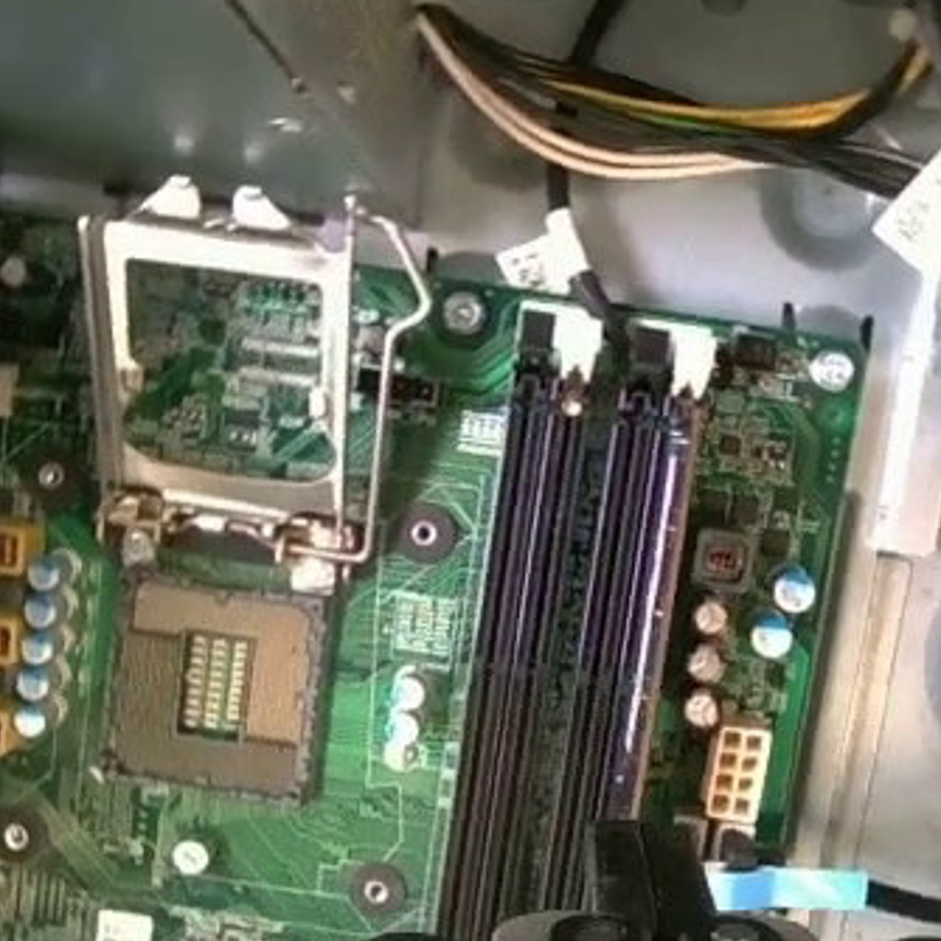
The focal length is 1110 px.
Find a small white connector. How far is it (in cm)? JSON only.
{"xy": [731, 776], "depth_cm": 21.5}
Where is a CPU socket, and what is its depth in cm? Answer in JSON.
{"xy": [214, 686], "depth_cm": 22.2}
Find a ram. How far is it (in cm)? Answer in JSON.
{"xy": [639, 619], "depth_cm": 21.2}
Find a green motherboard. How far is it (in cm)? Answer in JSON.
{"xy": [268, 807], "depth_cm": 22.6}
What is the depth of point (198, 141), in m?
0.16
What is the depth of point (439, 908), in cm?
22.2
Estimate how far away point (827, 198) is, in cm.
22.1
